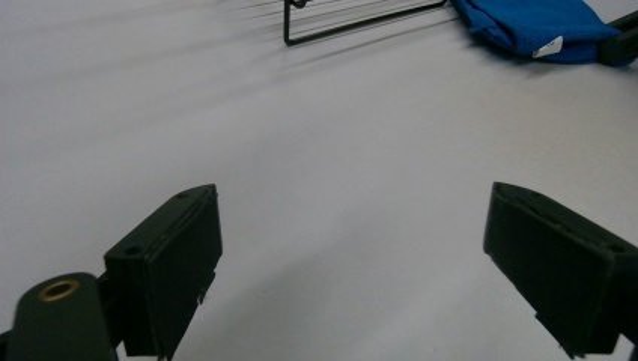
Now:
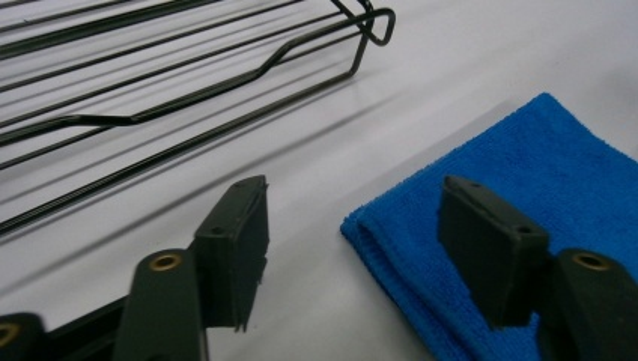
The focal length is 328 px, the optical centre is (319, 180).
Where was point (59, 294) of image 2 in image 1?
[334, 65]
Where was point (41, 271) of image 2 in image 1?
[321, 58]
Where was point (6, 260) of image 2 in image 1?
[304, 53]
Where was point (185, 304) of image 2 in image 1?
on the gripper
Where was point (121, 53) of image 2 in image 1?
out of view
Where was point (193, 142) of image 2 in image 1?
[370, 22]
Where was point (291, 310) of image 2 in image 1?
[445, 79]
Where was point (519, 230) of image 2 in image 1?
on the gripper
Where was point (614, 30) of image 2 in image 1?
out of view
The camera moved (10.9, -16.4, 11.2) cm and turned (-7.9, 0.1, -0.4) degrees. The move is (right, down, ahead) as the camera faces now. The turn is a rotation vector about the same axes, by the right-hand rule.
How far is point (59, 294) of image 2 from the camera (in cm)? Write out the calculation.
Match in image 1: (334, 65)
Lens distortion: small
Corrected for the turn = (334, 65) rotated by (7.9, -0.1, 0.4) degrees = (335, 11)
Shift in y = 11 - 294 = -283 px
Pixels from centre = 11 - 180 = -169 px
Depth = (focal length × move down - pixels from centre × move ahead) / shift = (328 × (-16.4) - (-169) × 11.2) / (-283) = (-5379.2 - (-1892.8)) / (-283) = -3486.4 / (-283) = 12.3 cm
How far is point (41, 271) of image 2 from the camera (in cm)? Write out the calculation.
Match in image 1: (321, 58)
Lens distortion: small
Corrected for the turn = (321, 58) rotated by (7.9, -0.1, 0.4) degrees = (322, 3)
Shift in x = 322 - 41 = 281 px
Pixels from centre = 322 - 319 = 3 px
Depth = (focal length × move right - pixels from centre × move ahead) / shift = (328 × 10.9 - 3 × 11.2) / 281 = (3575.2 - 33.6) / 281 = 3541.6 / 281 = 12.6 cm
